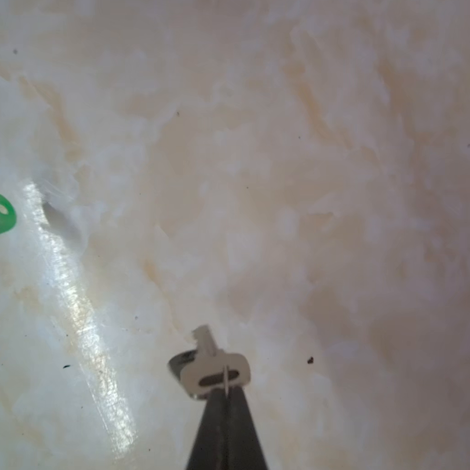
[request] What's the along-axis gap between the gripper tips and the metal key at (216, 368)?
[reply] approx. 14 mm
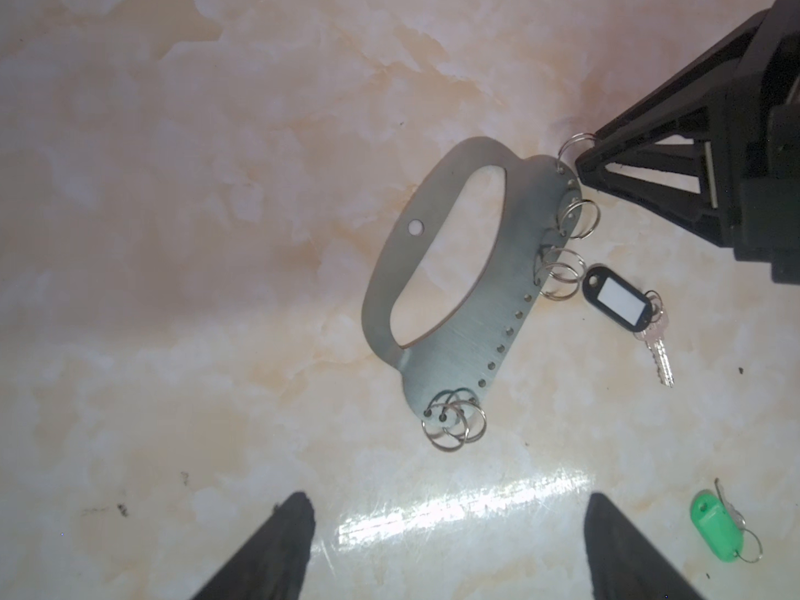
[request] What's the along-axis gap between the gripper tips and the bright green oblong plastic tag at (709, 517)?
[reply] approx. 91 mm
